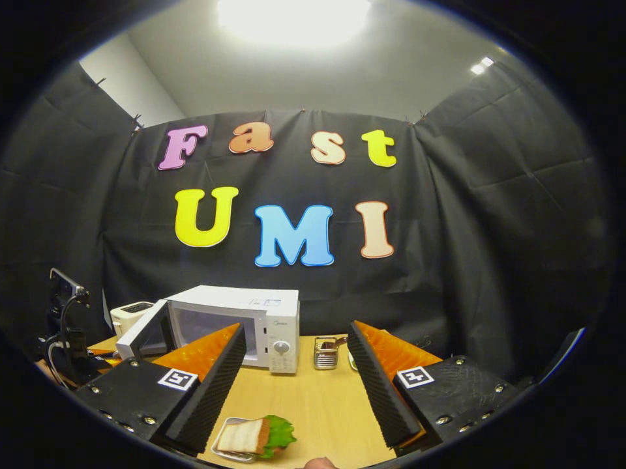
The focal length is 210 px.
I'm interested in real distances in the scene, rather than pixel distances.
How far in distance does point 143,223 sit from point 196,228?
1.059 ft

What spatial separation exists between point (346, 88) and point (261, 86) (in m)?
0.896

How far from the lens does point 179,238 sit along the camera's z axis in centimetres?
82.0

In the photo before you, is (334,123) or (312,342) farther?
(334,123)

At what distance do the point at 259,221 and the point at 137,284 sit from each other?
75.1 centimetres

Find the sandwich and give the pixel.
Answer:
[252,435]

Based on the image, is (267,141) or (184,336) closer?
(184,336)

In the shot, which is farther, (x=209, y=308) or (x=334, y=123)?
(x=334, y=123)

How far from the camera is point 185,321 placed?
1.690 feet

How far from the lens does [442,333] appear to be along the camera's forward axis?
2.515 ft

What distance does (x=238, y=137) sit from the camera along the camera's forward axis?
934mm

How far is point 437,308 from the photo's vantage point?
33.00 inches

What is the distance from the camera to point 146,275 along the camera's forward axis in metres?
0.767

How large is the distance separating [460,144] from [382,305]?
0.941 meters

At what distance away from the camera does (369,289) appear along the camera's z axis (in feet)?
2.965

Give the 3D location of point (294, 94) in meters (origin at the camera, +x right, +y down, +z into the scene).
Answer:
(-0.164, -1.744, 1.810)

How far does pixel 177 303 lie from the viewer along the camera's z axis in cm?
48.8

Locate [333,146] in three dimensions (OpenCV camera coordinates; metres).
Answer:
(0.113, -0.515, 0.996)
